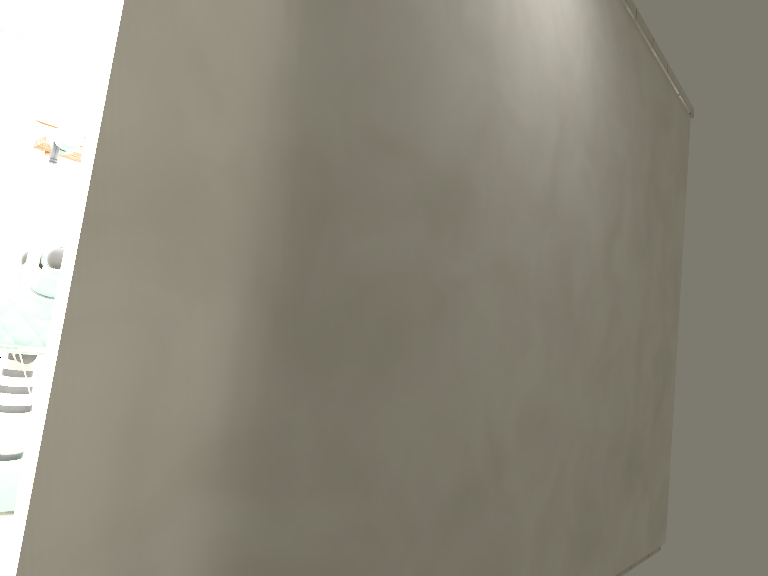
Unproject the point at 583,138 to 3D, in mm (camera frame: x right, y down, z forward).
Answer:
(796, -596, 2223)

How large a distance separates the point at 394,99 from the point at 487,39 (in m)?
0.514

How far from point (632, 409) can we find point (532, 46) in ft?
5.905

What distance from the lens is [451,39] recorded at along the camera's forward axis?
1518 millimetres

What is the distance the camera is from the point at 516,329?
1822 millimetres

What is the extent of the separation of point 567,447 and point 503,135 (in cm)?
121.1

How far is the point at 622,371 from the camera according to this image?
2616mm

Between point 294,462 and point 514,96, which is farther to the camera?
point 514,96

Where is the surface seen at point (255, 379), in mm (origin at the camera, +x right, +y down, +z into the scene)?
(-242, 172, 1048)

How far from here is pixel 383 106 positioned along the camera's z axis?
1.311 meters

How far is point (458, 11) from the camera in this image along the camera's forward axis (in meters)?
1.542

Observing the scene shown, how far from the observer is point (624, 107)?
2.585m

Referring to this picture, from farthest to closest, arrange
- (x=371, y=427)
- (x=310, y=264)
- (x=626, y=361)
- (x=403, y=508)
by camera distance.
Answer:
(x=626, y=361) → (x=403, y=508) → (x=371, y=427) → (x=310, y=264)

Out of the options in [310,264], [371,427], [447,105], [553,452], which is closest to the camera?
[310,264]

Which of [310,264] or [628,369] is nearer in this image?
[310,264]

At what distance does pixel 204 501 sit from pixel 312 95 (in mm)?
804

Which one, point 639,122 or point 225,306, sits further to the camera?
point 639,122

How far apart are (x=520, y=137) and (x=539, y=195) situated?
224mm

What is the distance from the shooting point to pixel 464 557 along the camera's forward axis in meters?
1.605

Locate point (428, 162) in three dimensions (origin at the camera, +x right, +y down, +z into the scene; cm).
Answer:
(11.6, -32.6, 144.8)

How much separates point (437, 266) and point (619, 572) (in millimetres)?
2046

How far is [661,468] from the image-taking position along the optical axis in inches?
123.55

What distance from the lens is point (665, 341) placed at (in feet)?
10.378
